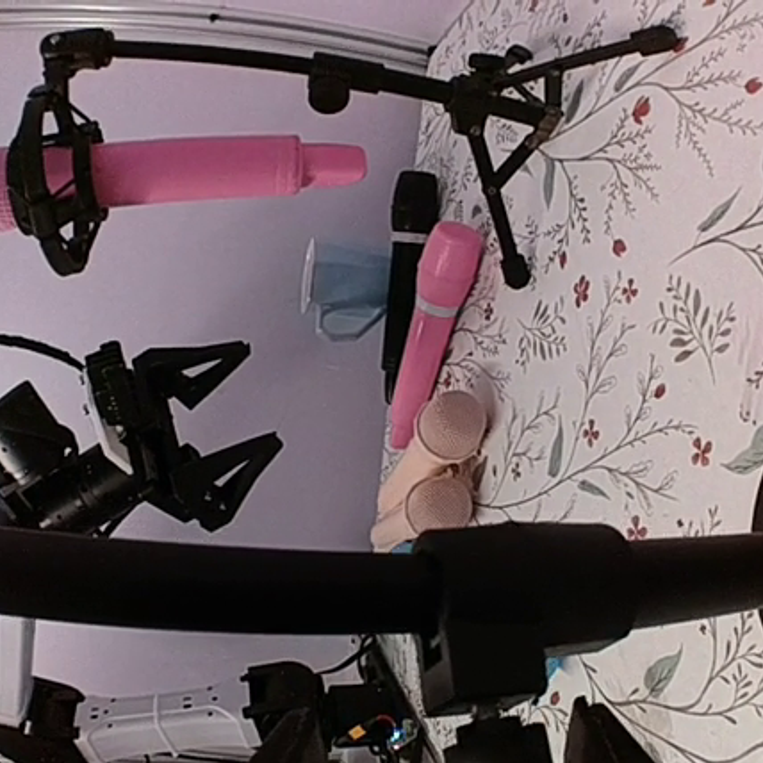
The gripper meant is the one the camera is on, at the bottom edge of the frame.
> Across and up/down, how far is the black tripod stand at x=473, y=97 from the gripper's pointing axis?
Move the gripper 2.1 centimetres to the right and 12.3 centimetres up.
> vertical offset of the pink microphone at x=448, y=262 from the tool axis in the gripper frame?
Roughly 0.8 centimetres up.
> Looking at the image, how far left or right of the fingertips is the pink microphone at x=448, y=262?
Around 0.9 centimetres to the right.
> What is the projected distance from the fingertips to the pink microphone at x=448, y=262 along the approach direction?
Still 39.1 centimetres.
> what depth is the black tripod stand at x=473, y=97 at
30.8 centimetres or so.
